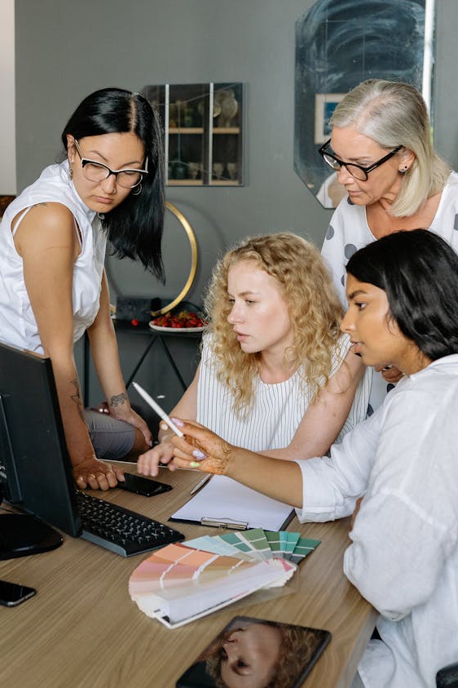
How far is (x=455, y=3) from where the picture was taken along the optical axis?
4.23 m

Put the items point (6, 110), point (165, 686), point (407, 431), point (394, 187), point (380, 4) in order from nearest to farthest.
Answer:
point (165, 686), point (407, 431), point (394, 187), point (380, 4), point (6, 110)

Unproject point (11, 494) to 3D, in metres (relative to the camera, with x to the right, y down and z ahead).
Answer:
(-0.38, 0.26, 1.58)

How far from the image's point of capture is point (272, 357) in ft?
7.33

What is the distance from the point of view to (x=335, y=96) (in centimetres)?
448

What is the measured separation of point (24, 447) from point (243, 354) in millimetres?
864

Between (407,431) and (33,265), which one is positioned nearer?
(407,431)

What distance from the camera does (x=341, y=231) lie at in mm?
2635

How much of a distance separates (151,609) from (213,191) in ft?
12.1

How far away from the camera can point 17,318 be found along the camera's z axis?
2214mm

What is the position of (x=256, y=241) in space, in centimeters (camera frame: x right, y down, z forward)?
(7, -25, 226)

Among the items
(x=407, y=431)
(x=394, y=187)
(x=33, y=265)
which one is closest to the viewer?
(x=407, y=431)

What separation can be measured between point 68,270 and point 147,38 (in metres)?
3.08

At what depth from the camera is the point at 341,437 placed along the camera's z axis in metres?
2.27

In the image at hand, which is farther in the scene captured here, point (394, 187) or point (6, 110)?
point (6, 110)

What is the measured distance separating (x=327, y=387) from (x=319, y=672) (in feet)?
3.45

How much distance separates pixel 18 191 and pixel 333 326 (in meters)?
3.37

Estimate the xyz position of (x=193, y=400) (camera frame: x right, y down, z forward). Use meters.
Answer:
(-0.09, 0.14, 2.35)

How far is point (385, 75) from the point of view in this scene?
4.38 metres

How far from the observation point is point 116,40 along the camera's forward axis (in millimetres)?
4832

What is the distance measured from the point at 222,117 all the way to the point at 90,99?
2652mm

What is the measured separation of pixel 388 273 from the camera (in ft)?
4.94

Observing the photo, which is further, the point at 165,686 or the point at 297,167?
the point at 297,167
